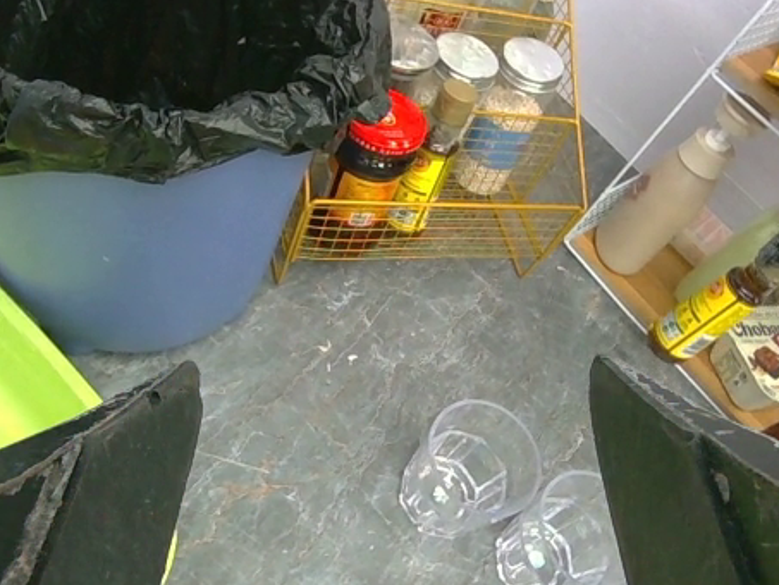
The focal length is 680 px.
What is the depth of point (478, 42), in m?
0.56
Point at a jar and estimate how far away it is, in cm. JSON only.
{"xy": [532, 69], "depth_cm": 56.7}
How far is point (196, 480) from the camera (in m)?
0.47
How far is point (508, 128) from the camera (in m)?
0.60
